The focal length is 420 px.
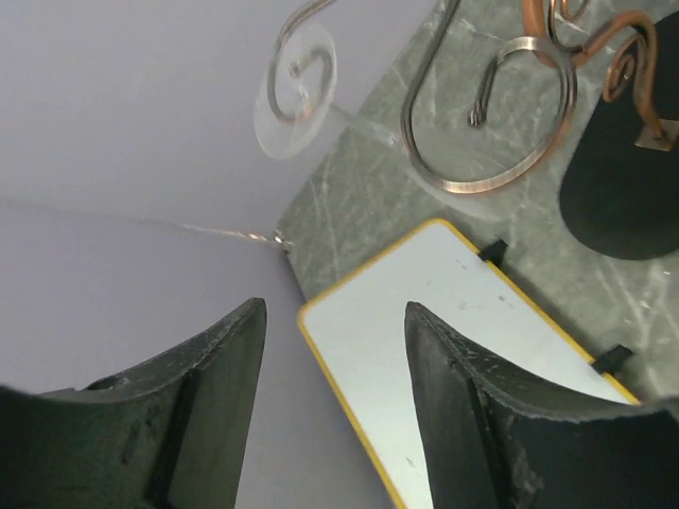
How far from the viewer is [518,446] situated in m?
0.063

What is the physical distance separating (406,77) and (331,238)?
261 millimetres

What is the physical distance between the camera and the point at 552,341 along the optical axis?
378 millimetres

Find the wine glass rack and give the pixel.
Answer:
(626,191)

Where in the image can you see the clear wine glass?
[292, 133]

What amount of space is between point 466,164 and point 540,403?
1.531 feet

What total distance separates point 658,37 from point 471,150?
0.637 ft

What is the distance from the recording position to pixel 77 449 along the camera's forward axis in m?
0.050

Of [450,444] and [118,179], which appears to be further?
[118,179]

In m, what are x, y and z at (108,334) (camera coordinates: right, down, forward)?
(-0.273, 0.092, 0.490)

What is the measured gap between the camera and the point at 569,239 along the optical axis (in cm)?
40.9

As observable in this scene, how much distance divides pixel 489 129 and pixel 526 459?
19.10 inches

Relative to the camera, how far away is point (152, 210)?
640mm

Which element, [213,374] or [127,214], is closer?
[213,374]

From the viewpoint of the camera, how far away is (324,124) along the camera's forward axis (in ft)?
2.147

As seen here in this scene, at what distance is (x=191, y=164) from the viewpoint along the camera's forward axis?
24.01 inches

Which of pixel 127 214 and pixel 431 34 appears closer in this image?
pixel 431 34

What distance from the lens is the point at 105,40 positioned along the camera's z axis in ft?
1.463

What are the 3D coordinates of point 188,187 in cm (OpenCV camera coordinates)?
(-23.1, -10.8, 63.7)
